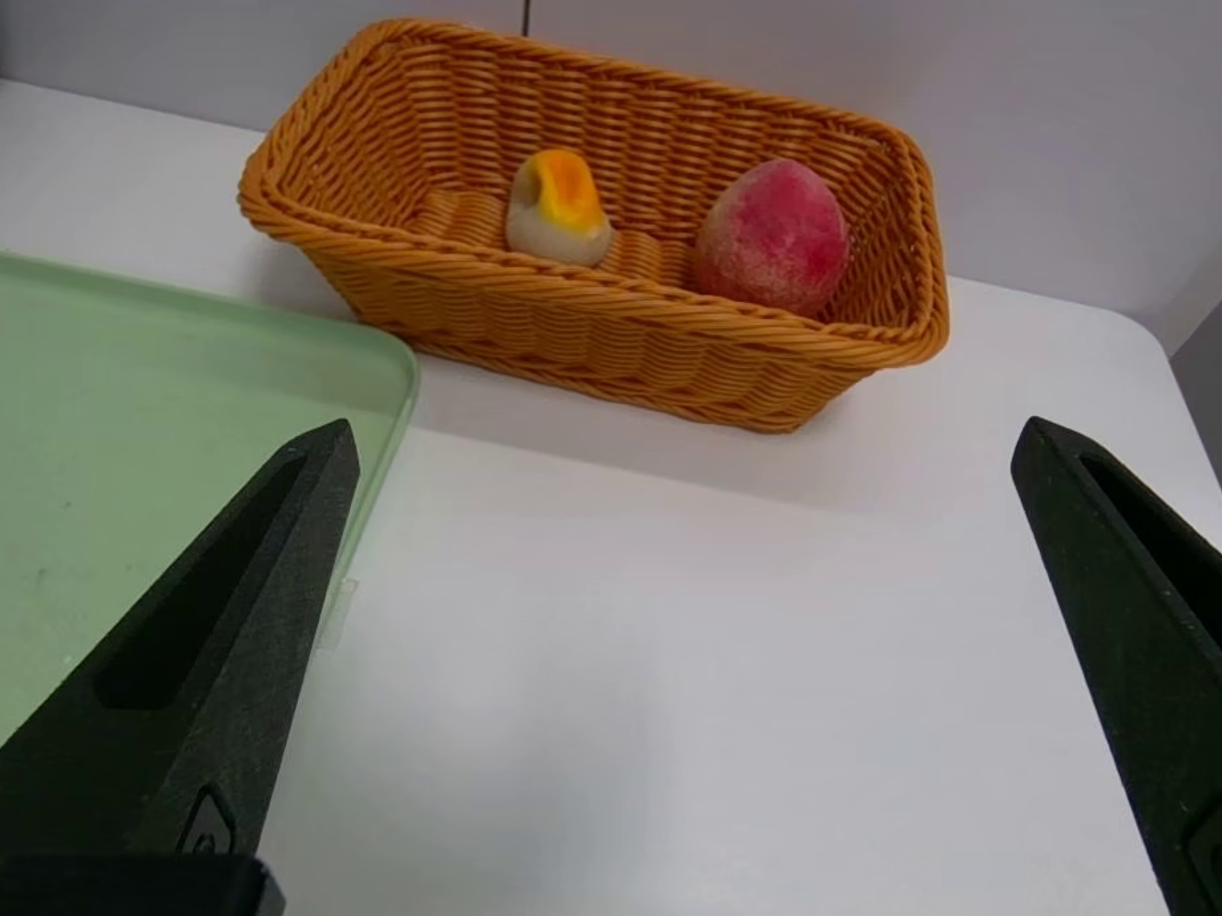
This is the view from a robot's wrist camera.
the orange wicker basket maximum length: 293 millimetres.
